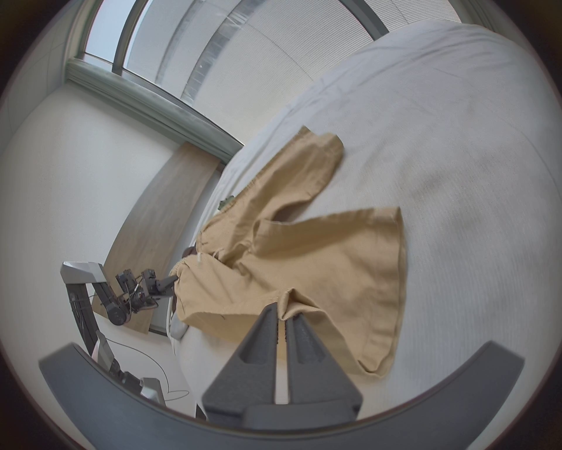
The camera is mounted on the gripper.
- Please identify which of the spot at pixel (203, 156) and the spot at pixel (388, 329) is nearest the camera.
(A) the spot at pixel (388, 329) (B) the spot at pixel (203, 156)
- A
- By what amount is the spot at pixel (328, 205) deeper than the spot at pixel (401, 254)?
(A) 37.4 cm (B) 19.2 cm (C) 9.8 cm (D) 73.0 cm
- C
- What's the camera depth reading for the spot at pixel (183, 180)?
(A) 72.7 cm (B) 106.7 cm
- B
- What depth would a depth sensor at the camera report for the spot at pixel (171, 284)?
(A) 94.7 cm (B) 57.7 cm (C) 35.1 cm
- C
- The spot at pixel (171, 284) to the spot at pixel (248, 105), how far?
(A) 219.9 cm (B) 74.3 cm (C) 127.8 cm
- C
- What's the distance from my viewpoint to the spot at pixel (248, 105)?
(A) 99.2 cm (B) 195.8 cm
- A
